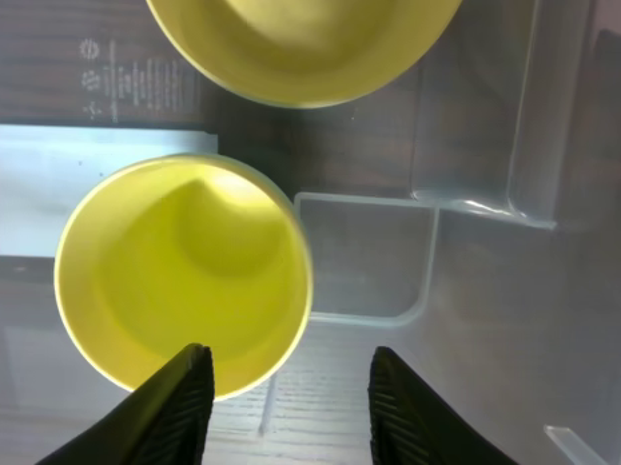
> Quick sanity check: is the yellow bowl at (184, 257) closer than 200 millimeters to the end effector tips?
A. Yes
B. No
A.
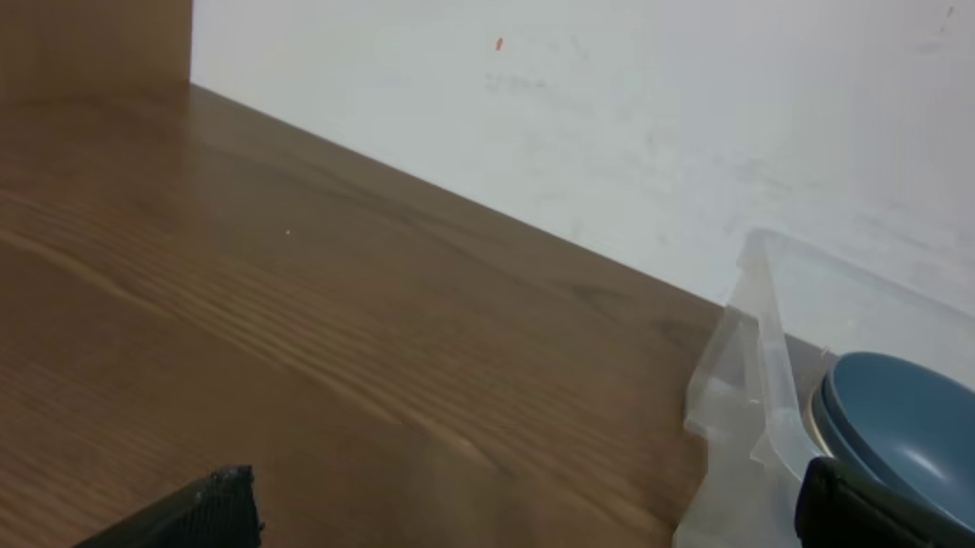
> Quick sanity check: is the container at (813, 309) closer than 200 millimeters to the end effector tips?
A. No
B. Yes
A.
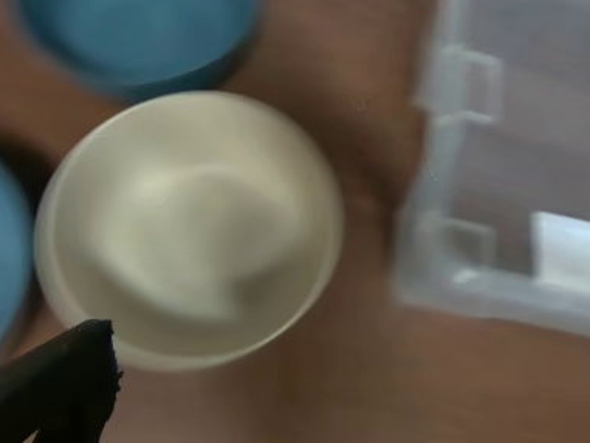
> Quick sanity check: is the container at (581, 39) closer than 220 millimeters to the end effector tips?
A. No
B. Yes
A.
